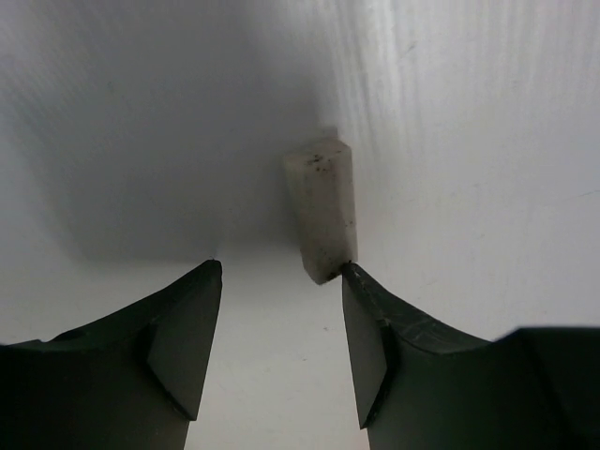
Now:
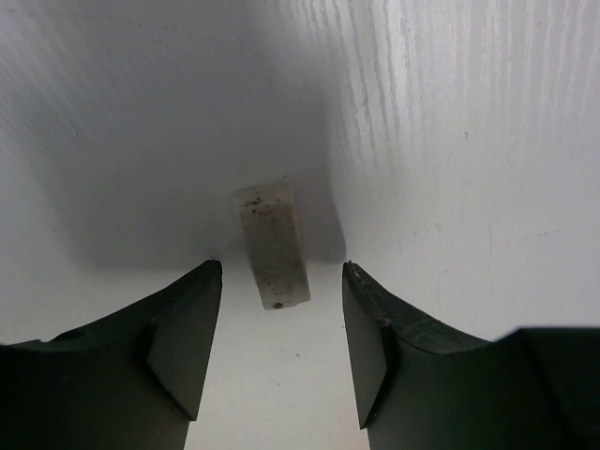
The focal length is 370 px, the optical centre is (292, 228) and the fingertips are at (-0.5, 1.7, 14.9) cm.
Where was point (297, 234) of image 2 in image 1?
[353, 188]
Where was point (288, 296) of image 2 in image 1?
[339, 261]
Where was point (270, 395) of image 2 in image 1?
[297, 371]
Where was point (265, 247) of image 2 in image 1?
[324, 208]
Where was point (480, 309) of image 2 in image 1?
[514, 278]
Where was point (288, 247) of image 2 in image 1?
[344, 204]
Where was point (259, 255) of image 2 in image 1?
[317, 218]
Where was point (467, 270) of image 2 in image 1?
[503, 235]
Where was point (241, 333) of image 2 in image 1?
[270, 309]
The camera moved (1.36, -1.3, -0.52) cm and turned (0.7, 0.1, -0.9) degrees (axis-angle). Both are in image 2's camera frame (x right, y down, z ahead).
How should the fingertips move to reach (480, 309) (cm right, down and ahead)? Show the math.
Match in image 1: (514, 278)
Lens distortion: small
With the camera's turn undone = (514, 278) rotated by (-0.7, -0.1, 0.9) degrees = (513, 286)
Parallax in x = 513 - 480 = 33 px
Pixels from centre = 513 - 292 = 221 px
Depth = (focal length * move right - pixels from centre * move ahead) / parallax = (370 * 1.36 - 221 * (-0.52)) / 33 = (503.2 - (-114.92)) / 33 = 618.12 / 33 = 18.7 cm
Right of the camera = (x - centre x) * depth / focal length = (480 - 292) * 18.7 / 370 = 9.5 cm
Down from the camera = (y - centre y) * depth / focal length = (309 - 228) * 18.7 / 370 = 4.1 cm
From the fingertips = (right, down, depth) - fingertips = (9.5, 4.1, 18.7) - (-0.5, 1.7, 14.9) = (10.0, 2.4, 3.8) cm
Would the fingertips close on that exact spot? no
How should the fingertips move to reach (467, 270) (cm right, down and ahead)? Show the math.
Match in image 1: (503, 235)
Lens distortion: small
With the camera's turn undone = (503, 235) rotated by (-0.7, -0.1, 0.9) degrees = (502, 243)
Parallax in x = 502 - 467 = 35 px
Pixels from centre = 502 - 292 = 210 px
Depth = (focal length * move right - pixels from centre * move ahead) / parallax = (370 * 1.36 - 210 * (-0.52)) / 35 = (503.2 - (-109.2)) / 35 = 612.4 / 35 = 17.5 cm
Right of the camera = (x - centre x) * depth / focal length = (467 - 292) * 17.5 / 370 = 8.3 cm
Down from the camera = (y - centre y) * depth / focal length = (270 - 228) * 17.5 / 370 = 2.0 cm
From the fingertips = (right, down, depth) - fingertips = (8.3, 2.0, 17.5) - (-0.5, 1.7, 14.9) = (8.8, 0.3, 2.6) cm
Would the fingertips close on that exact spot? no
